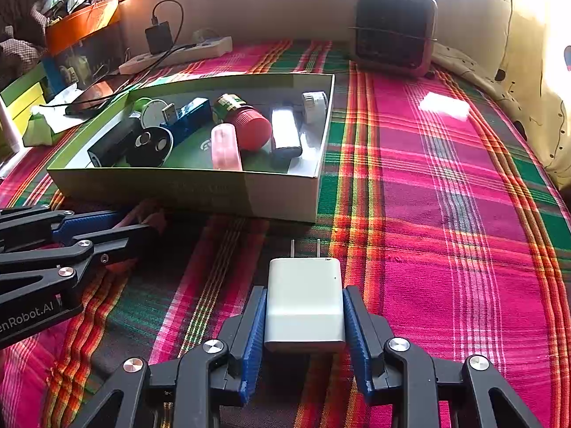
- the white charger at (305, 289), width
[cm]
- 3.1 cm
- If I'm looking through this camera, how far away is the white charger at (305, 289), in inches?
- 4.4 in
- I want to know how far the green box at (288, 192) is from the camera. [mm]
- 142 mm
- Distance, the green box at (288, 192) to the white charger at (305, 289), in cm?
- 5.5 cm
